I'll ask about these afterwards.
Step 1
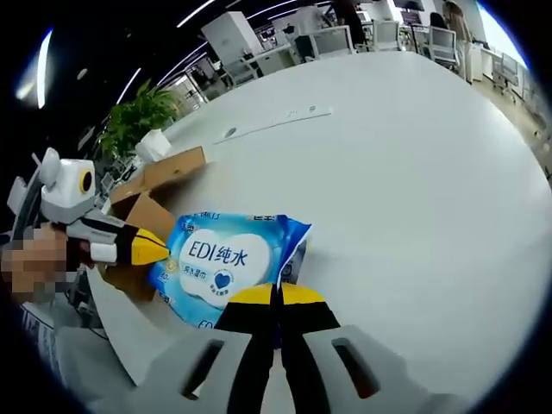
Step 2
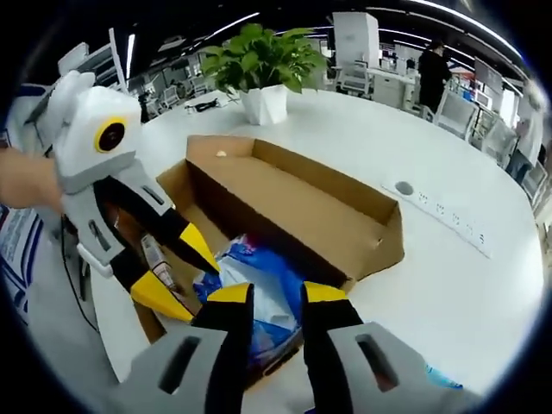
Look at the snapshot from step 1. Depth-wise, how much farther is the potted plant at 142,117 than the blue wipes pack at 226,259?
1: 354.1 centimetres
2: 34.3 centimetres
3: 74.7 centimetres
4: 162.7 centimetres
2
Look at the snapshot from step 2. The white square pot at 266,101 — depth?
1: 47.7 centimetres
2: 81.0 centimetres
1
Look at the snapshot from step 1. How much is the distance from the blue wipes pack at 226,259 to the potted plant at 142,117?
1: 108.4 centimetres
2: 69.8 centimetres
2
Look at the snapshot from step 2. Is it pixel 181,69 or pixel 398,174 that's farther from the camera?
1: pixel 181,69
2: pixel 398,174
1
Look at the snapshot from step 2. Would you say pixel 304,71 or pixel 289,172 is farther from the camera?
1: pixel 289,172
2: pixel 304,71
2
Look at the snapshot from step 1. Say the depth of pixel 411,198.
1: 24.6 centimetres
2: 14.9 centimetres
2
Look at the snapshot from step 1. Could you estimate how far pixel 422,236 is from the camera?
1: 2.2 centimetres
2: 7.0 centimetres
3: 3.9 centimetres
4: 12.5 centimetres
4
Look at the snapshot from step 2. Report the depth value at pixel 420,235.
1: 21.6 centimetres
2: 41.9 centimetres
1
